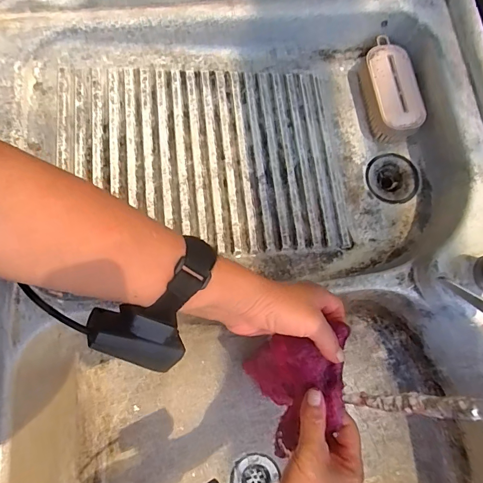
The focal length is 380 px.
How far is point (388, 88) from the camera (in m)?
0.47
